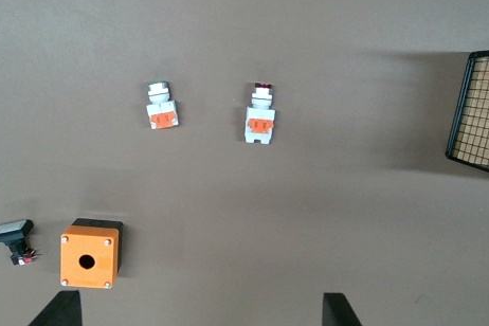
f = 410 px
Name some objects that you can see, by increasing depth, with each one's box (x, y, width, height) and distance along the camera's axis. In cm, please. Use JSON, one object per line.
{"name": "white and orange connector", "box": [147, 82, 32, 47], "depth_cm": 55.9}
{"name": "orange box", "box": [60, 218, 63, 71], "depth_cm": 56.0}
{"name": "white and orange connector", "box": [245, 83, 30, 61], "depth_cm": 56.7}

